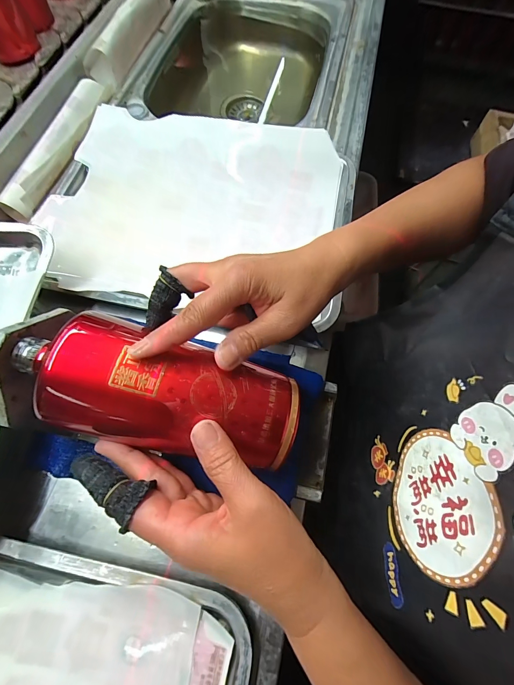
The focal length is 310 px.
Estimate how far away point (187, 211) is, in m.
0.39
